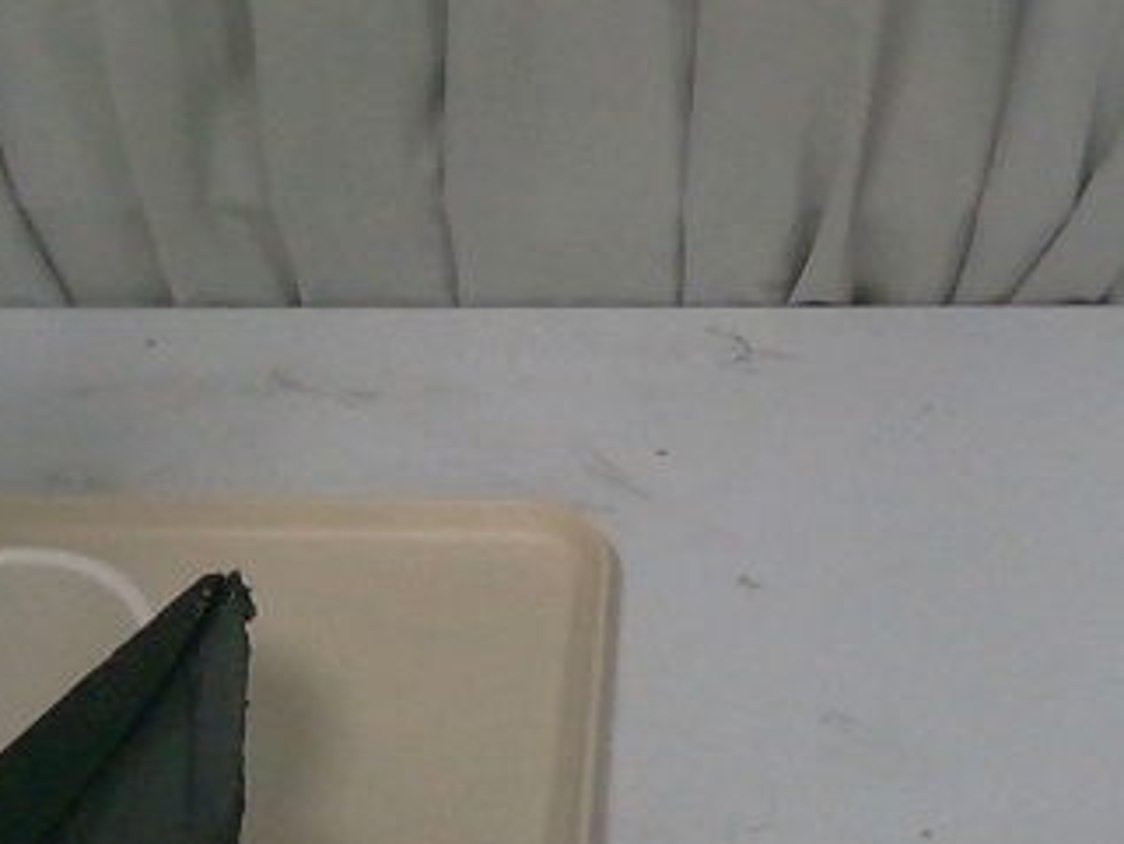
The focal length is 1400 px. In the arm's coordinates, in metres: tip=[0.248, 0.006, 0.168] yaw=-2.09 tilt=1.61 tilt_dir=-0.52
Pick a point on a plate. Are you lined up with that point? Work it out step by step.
Plate: at (442, 744)
Going straight down, the gripper lands: below the picture
Gap right in the picture ≈ -0.076 m
Gap up in the picture ≈ 0.227 m
Picture right, in the arm's axes = (cos(yaw), sin(yaw)) = (cos(-2.09), sin(-2.09)) = (-0.496, -0.868)
Picture up, in the arm's axes = (-sin(yaw), cos(yaw)) = (0.868, -0.496)
Move = gap right * picture right + gap up * picture up = -0.076 * (-0.496, -0.868) + 0.227 * (0.868, -0.496) = (0.235, -0.047) m
Goal = tip + move = (0.248, 0.006) + (0.235, -0.047) = (0.483, -0.041) m
Length of the move = sqrt(0.235^2 + (-0.047)^2) = 0.240 m
Lined up (within 0.02 m)? 0.240 >= 0.02, so no
